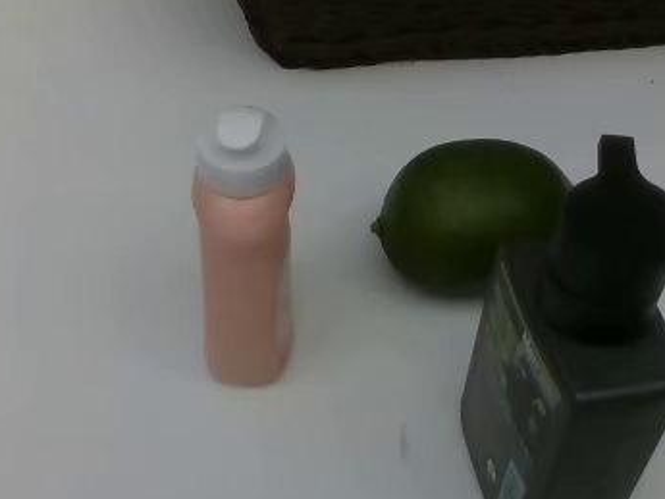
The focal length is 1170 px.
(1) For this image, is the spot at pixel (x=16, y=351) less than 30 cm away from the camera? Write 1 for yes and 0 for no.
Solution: 0
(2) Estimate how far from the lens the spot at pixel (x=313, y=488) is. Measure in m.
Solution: 0.408 m
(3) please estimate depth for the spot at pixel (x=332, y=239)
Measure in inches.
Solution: 19.1 in
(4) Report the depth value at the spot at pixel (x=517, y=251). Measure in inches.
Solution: 13.6 in
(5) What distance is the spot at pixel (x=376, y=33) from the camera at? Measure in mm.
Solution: 530 mm
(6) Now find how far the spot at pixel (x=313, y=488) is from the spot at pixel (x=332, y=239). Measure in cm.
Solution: 11.7 cm
